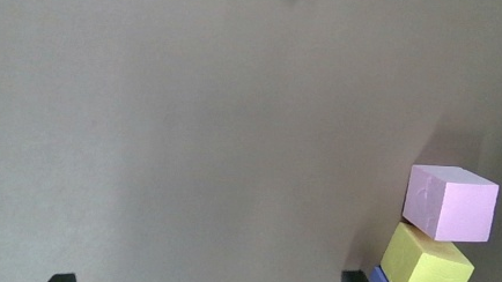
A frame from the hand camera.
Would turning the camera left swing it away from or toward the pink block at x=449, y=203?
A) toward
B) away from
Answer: B)
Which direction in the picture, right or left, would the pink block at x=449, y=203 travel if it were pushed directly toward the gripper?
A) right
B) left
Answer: B)
